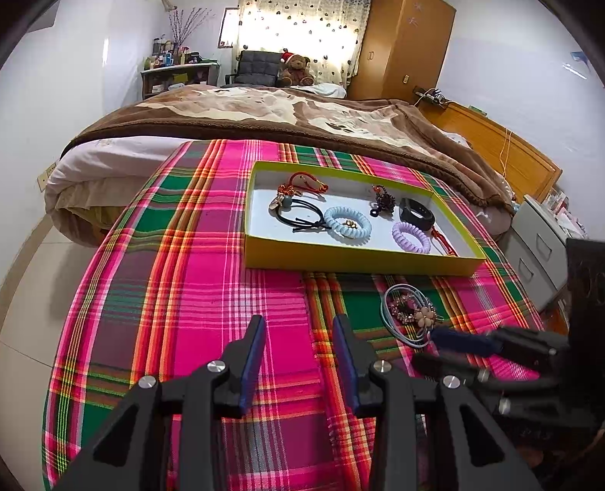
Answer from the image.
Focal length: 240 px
### In this picture, how far from the camera is the spot at pixel (168,285)?
a: 0.16 m
b: 0.33 m
a: 0.16 m

### In this picture, how far from the camera is the blue coil located at (347,223)?
a: 0.25 m
b: 0.13 m
a: 0.25 m

### In this picture, how far from the camera is the tray located at (355,261)?
a: 0.20 m
b: 0.14 m
a: 0.20 m

